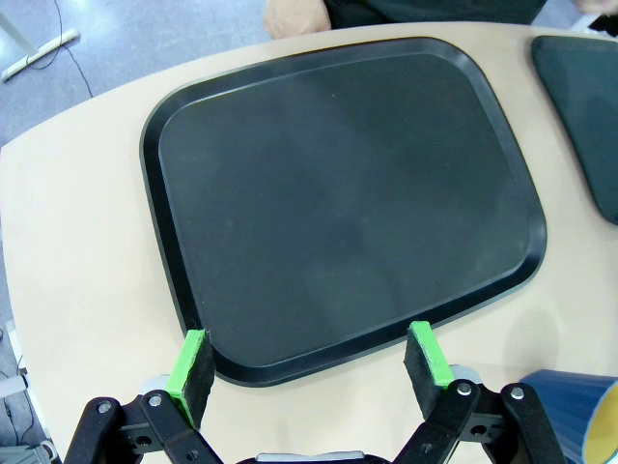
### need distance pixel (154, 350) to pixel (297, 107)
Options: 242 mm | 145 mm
242 mm

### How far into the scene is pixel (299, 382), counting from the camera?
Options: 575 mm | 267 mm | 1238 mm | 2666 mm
267 mm

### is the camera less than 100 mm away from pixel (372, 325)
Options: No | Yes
No

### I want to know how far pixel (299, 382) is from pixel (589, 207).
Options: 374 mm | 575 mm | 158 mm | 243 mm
374 mm

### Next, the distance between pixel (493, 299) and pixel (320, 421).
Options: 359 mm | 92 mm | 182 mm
182 mm

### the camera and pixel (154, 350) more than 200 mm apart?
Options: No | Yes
Yes

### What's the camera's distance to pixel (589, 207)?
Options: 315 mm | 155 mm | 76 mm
315 mm

